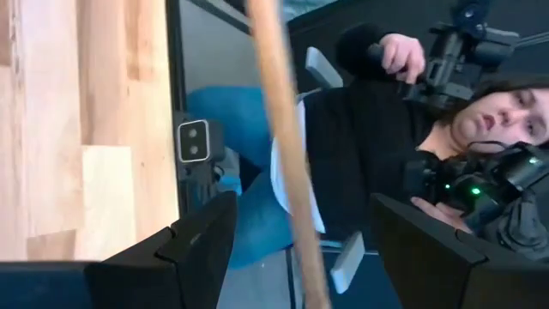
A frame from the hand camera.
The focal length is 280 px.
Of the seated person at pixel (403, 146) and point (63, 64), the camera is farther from the seated person at pixel (403, 146).
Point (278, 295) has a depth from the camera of 75 inches.
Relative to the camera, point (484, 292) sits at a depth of 2 inches.
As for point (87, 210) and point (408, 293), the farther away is point (87, 210).
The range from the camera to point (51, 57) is 9 inches.
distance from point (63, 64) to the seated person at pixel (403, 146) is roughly 26 inches
